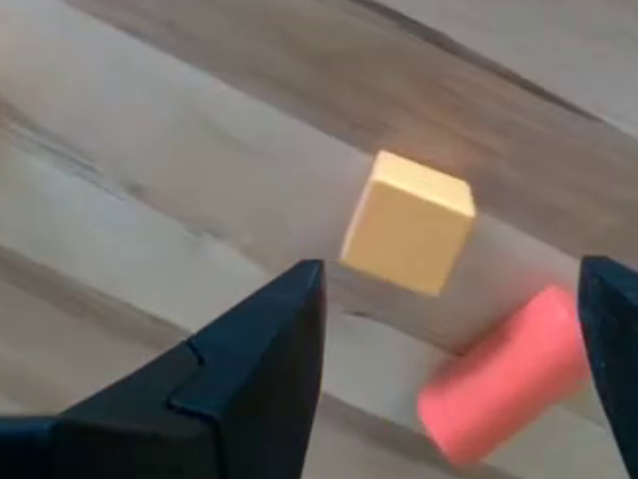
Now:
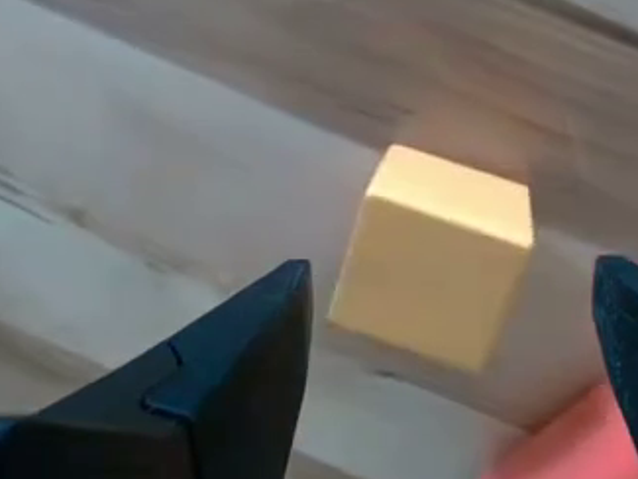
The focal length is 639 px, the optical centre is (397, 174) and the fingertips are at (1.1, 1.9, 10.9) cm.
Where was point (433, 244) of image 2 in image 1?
[415, 212]
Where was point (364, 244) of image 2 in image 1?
[368, 211]
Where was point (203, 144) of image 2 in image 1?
[243, 143]
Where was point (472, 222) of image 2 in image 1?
[439, 199]
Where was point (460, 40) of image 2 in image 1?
[429, 84]
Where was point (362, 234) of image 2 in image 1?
[367, 204]
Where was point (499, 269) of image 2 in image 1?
[454, 231]
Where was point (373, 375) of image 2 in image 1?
[349, 315]
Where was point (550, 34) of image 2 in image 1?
[487, 85]
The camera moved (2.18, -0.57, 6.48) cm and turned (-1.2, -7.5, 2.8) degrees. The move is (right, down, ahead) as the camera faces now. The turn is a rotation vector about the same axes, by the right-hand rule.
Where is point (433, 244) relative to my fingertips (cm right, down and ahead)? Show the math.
Same point in image 1: (415, 212)
Lens distortion: small
Without the rotation = (415, 212) rotated by (1.2, 7.5, -2.8) degrees = (501, 196)
Shift in x = 501 − 433 = 68 px
Pixels from centre = 501 − 397 = 104 px
Depth = (focal length × move right − pixels from centre × move ahead) ÷ shift = (639 × 2.18 − 104 × 6.48) ÷ 68 = (1393.02 − 673.92) ÷ 68 = 719.1 ÷ 68 = 10.6 cm
Right of the camera = (x − centre x) × depth ÷ focal length = (433 − 397) × 10.6 ÷ 639 = 0.6 cm
Down from the camera = (y − centre y) × depth ÷ focal length = (244 − 174) × 10.6 ÷ 639 = 1.2 cm
Offset = (right, down, depth) − fingertips = (0.6, 1.2, 10.6) − (1.1, 1.9, 10.9) = (-0.5, -0.7, -0.3) cm
Would closing now pinch that exact spot? yes
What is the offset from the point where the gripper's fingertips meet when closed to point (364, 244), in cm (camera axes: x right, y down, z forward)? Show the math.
Same point in image 1: (368, 211)
Lens distortion: small
Without the rotation = (368, 211) rotated by (1.2, 7.5, -2.8) degrees = (453, 197)
Shift in x = 453 − 364 = 89 px
Pixels from centre = 453 − 397 = 56 px
Depth = (focal length × move right − pixels from centre × move ahead) ÷ shift = (639 × 2.18 − 56 × 6.48) ÷ 89 = (1393.02 − 362.88) ÷ 89 = 1030.14 ÷ 89 = 11.6 cm
Right of the camera = (x − centre x) × depth ÷ focal length = (364 − 397) × 11.6 ÷ 639 = -0.6 cm
Down from the camera = (y − centre y) × depth ÷ focal length = (244 − 174) × 11.6 ÷ 639 = 1.3 cm
Offset = (right, down, depth) − fingertips = (-0.6, 1.3, 11.6) − (1.1, 1.9, 10.9) = (-1.7, -0.6, 0.7) cm
Would closing now pinch that exact spot? maybe
